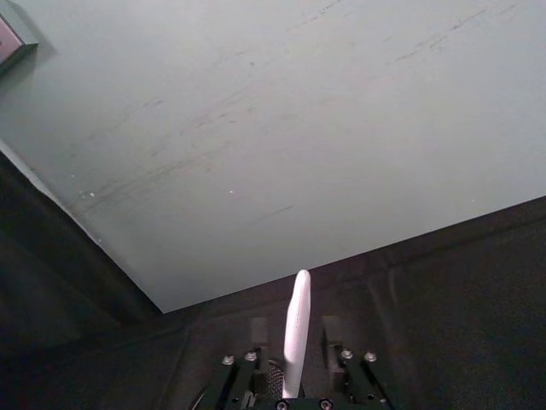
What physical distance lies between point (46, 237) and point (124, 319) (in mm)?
303

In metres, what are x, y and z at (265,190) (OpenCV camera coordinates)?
(-0.015, -0.036, 0.758)

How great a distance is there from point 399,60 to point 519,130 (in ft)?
0.871

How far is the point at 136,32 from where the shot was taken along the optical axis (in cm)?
62.1

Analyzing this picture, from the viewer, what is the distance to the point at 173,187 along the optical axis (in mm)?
787

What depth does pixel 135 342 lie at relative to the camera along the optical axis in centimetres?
52.5

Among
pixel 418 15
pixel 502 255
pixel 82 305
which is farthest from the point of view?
pixel 82 305

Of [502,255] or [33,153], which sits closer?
[502,255]

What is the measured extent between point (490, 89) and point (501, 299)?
1.514 feet

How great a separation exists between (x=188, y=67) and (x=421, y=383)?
2.040ft

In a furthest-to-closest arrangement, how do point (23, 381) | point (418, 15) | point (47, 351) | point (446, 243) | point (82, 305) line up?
1. point (82, 305)
2. point (47, 351)
3. point (23, 381)
4. point (418, 15)
5. point (446, 243)

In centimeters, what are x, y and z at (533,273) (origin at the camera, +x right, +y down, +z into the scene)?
(23.0, 6.0, 29.3)

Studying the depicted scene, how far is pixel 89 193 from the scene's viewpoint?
2.732 ft

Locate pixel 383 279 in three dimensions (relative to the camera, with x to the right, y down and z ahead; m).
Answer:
(0.124, 0.082, 0.374)

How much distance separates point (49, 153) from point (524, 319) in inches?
36.23

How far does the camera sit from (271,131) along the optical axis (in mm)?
686

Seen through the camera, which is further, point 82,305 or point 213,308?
point 82,305

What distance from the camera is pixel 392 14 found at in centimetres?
55.6

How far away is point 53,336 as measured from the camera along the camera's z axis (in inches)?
32.82

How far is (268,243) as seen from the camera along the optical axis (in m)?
0.835

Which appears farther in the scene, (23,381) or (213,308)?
(23,381)

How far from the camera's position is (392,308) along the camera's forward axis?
1.106 ft

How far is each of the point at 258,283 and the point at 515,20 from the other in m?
0.760
